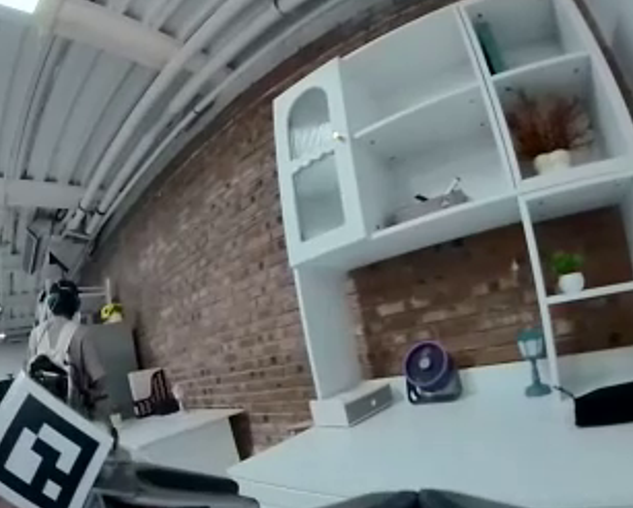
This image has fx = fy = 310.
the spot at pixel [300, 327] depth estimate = 1425 mm.
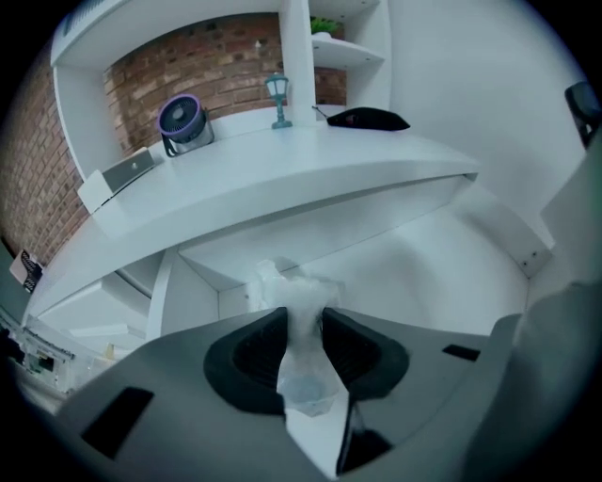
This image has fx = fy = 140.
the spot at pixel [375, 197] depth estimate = 144 mm.
